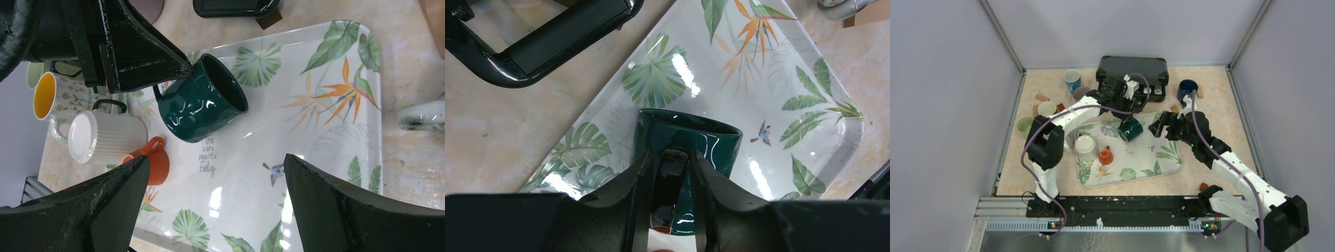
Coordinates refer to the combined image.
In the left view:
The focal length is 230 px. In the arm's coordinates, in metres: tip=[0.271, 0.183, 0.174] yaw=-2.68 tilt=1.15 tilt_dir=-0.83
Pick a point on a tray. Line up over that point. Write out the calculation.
Tray: at (314, 158)
Going straight down, the gripper lands at: (284, 166)
Gap right in the image ≈ 0.037 m
Gap up in the image ≈ 0.009 m
Image right, in the arm's axes = (cos(yaw), sin(yaw)) = (cos(-2.68), sin(-2.68)) = (-0.895, -0.445)
Image up, in the arm's axes = (-sin(yaw), cos(yaw)) = (0.445, -0.895)
Move = gap right × image right + gap up × image up = 0.037 × (-0.895, -0.445) + 0.009 × (0.445, -0.895) = (-0.029, -0.025) m
Goal = tip + move = (0.271, 0.183) + (-0.029, -0.025) = (0.242, 0.158) m
Length of the move = √((-0.029)² + (-0.025)²) = 0.038 m
Lined up before the move (within 0.02 m)? 0.038 ≥ 0.02, so no
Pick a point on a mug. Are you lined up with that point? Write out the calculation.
Mug: at (202, 100)
Going straight down, the gripper lands at: (284, 166)
Gap right in the image ≈ -0.061 m
Gap up in the image ≈ 0.068 m
Image right, in the arm's axes = (cos(yaw), sin(yaw)) = (cos(-2.68), sin(-2.68)) = (-0.895, -0.445)
Image up, in the arm's axes = (-sin(yaw), cos(yaw)) = (0.445, -0.895)
Move = gap right × image right + gap up × image up = -0.061 × (-0.895, -0.445) + 0.068 × (0.445, -0.895) = (0.085, -0.034) m
Goal = tip + move = (0.271, 0.183) + (0.085, -0.034) = (0.356, 0.149) m
Length of the move = √(0.085² + (-0.034)²) = 0.092 m
Lined up (within 0.02 m)? 0.092 ≥ 0.02, so no
